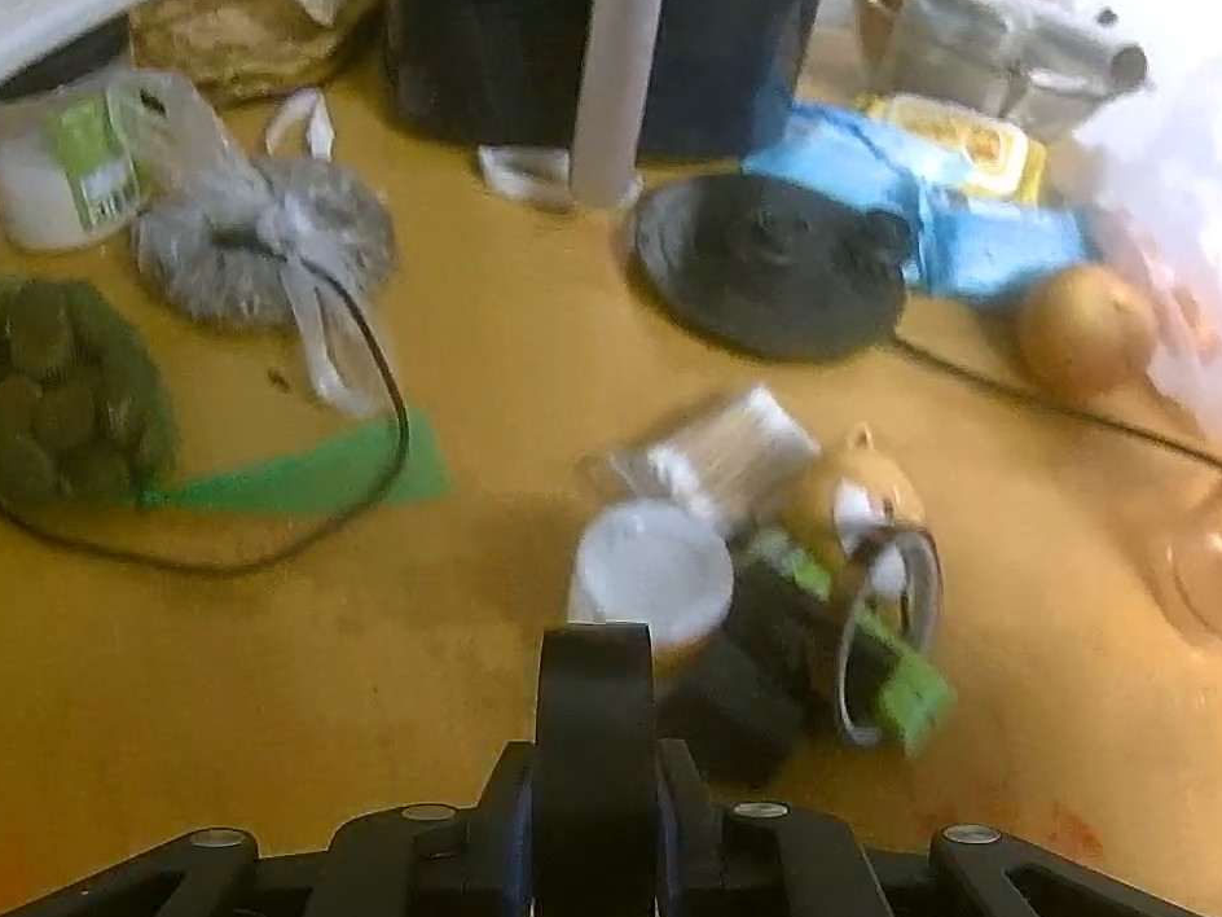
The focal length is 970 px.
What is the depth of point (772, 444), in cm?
41.0
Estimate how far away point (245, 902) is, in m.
0.09
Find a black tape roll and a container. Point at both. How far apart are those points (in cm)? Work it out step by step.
Black tape roll: pixel (594, 790), depth ≈ 11.5 cm
Container: pixel (56, 158), depth ≈ 40.9 cm
Offset in the image plane ≈ 35.9 cm
Depth offset = 40.9 - 11.5 = 29.4 cm
Straight-line distance = √(offset in the image plane² + depth offset²) = √(35.9² + 29.4²) = 46.4 cm
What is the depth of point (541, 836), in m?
0.11
